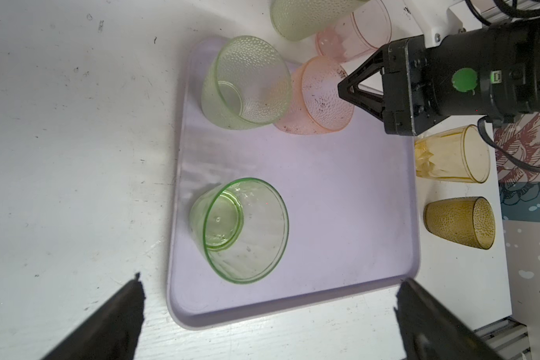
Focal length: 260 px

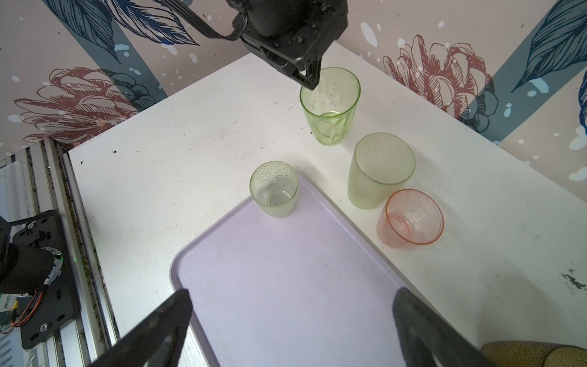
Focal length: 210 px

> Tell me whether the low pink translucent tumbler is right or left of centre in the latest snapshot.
Right.
